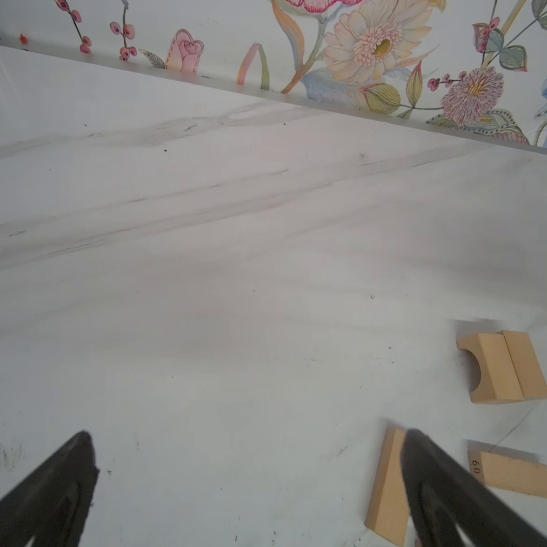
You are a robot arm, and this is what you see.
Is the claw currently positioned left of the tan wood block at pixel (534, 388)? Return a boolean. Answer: true
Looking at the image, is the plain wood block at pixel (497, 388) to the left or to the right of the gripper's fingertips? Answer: right
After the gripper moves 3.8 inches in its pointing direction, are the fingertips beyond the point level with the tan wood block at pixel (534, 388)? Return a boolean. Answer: false
